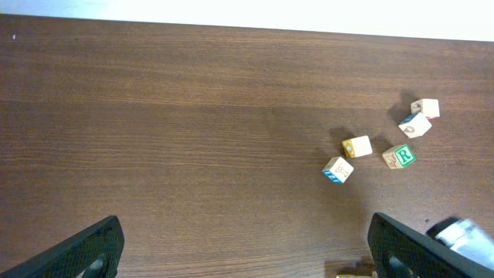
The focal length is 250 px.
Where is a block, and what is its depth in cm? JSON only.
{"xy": [338, 169], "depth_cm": 39.3}
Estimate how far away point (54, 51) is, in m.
0.41
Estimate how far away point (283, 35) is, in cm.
46.0
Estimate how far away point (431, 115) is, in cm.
42.9
